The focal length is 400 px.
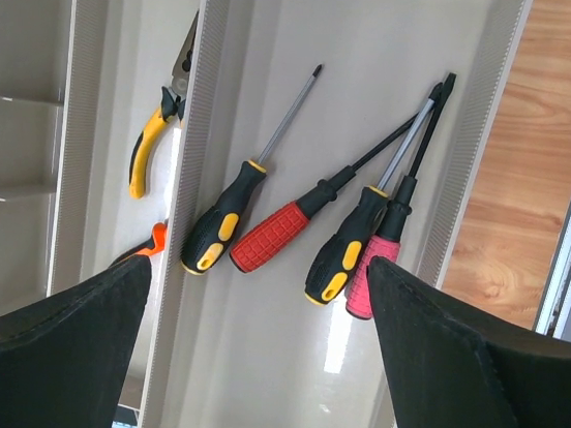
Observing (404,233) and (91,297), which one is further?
(404,233)

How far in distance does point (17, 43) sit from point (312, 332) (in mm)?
409

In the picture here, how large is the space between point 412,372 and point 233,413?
9.50 inches

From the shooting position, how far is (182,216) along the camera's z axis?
0.254 meters

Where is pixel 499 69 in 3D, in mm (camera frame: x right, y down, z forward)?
(112, -76, 212)

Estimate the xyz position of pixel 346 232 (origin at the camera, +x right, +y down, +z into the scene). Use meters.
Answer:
(0.038, 0.011, 0.256)

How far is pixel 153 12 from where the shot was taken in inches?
12.72

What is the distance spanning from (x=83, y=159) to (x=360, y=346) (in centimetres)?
27.2

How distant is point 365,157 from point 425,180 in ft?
0.136

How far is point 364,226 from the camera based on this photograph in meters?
0.254

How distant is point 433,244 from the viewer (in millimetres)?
250

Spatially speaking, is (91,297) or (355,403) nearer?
(91,297)

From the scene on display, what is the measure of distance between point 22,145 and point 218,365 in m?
0.338

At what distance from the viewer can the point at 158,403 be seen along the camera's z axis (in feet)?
0.954

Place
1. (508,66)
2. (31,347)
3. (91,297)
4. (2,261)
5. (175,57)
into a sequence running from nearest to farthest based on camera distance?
(31,347) → (91,297) → (508,66) → (175,57) → (2,261)

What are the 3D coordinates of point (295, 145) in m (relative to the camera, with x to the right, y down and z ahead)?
(0.006, -0.045, 0.264)

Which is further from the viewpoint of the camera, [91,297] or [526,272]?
[526,272]

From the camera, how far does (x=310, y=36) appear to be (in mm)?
252

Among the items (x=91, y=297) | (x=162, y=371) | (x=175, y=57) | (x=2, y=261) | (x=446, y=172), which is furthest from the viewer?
(x=2, y=261)

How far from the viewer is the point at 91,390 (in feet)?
0.330

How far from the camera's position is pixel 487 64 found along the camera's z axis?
0.226 m

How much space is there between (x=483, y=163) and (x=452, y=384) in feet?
1.343

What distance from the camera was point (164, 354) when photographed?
280 mm
